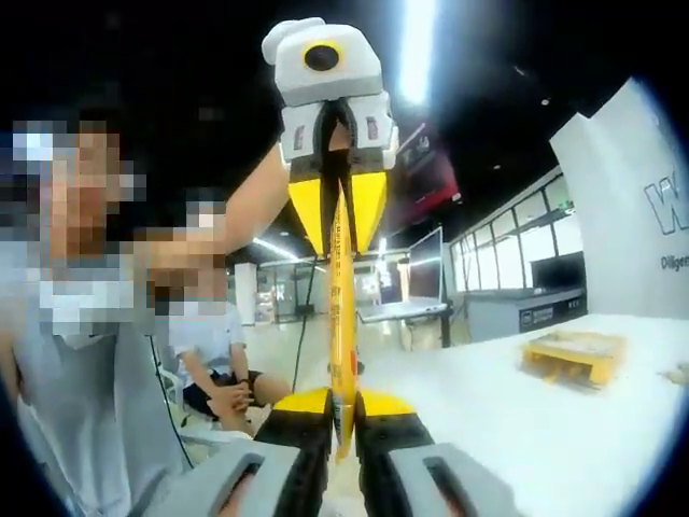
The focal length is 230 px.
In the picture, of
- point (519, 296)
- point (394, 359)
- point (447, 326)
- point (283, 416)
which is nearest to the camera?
point (283, 416)

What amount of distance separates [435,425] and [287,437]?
282mm

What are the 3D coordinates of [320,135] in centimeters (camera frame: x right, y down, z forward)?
(-2.2, -12.2, 16.3)

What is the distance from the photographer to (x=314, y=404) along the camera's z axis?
0.296 feet

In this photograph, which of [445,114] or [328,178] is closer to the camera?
[328,178]

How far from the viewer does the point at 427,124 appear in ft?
1.924

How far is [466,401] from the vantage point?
0.303m

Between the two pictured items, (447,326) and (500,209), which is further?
(500,209)

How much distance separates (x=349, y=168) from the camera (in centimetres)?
17.1

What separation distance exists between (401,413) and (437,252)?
2.325 feet

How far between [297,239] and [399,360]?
4870mm

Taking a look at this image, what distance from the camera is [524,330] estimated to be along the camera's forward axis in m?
1.638

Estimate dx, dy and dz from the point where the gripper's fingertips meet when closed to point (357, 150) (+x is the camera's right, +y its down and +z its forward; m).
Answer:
(-0.001, -0.164, 0.041)

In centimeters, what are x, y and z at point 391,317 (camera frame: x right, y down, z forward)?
(13.8, 11.3, 68.3)

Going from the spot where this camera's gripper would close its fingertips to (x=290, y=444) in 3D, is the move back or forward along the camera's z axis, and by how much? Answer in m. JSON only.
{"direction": "back", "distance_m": 0.069}

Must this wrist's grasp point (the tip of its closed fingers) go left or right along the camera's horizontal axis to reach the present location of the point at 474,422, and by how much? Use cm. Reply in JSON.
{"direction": "right", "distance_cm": 16.5}

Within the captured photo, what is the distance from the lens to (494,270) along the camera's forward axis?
4318 millimetres

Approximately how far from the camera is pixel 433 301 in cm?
71.7

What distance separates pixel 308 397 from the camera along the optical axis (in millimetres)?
97

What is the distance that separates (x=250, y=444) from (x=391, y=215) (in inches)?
37.36

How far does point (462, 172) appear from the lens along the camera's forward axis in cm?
281.6

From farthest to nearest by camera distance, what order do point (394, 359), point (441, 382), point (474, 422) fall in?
point (394, 359) > point (441, 382) > point (474, 422)

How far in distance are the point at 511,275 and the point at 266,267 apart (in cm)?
527.1

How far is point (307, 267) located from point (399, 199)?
430.2cm

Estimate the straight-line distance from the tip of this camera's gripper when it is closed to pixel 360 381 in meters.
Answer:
0.397

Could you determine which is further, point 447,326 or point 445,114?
point 445,114

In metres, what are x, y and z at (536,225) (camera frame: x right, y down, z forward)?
(3.325, -0.952, 2.872)
